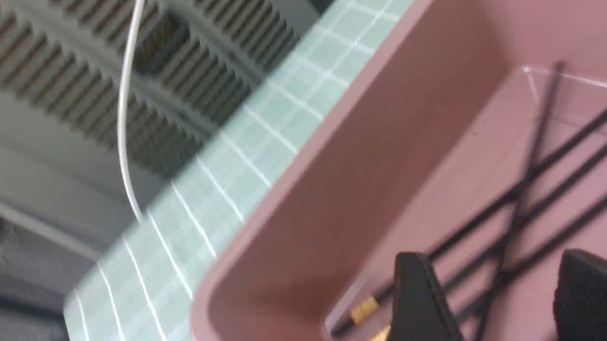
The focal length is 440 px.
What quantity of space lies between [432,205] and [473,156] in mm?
40

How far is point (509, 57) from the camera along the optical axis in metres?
0.28

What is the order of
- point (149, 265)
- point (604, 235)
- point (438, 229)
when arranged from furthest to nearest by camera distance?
1. point (149, 265)
2. point (438, 229)
3. point (604, 235)

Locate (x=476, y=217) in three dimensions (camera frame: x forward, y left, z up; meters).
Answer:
(0.249, -0.098, -0.026)

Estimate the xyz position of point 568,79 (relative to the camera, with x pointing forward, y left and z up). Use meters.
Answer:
(0.258, -0.154, 0.053)

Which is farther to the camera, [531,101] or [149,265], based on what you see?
[149,265]

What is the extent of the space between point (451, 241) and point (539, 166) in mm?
62

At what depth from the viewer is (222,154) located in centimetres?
43.8

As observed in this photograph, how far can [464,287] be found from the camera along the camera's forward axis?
235 mm

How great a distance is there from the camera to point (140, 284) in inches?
16.05

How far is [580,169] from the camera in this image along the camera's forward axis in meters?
0.23

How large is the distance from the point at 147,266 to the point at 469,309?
298 millimetres

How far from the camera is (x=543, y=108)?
0.26 metres

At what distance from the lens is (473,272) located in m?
0.24

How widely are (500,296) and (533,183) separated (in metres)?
0.07

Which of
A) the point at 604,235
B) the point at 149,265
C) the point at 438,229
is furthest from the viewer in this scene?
the point at 149,265

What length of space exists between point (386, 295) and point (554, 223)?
0.10 metres

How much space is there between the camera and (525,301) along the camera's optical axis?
0.22 m

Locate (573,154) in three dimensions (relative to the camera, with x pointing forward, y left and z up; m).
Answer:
(0.237, -0.144, 0.008)

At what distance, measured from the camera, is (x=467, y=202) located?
25.7 centimetres

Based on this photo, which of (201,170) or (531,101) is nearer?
(531,101)

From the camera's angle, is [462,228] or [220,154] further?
[220,154]

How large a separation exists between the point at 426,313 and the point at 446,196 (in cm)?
19.3
